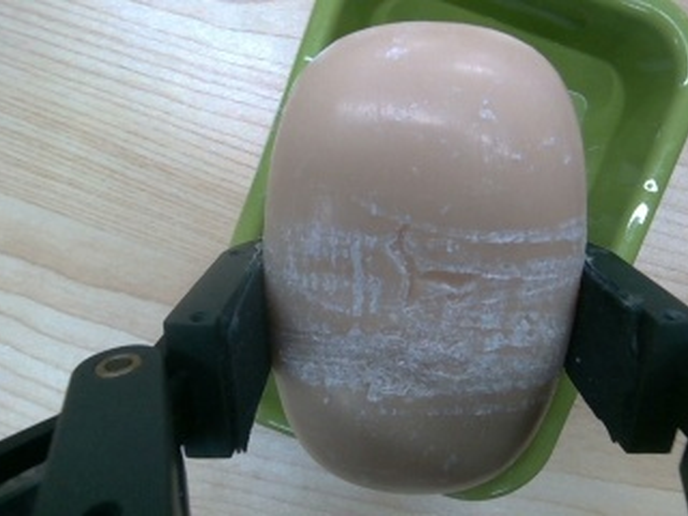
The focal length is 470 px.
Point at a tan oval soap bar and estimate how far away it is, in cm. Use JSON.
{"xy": [426, 231], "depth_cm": 6.9}
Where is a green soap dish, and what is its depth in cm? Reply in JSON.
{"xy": [622, 48], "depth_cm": 12.4}
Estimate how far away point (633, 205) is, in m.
0.116
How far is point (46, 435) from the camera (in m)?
0.061
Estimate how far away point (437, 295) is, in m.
0.072
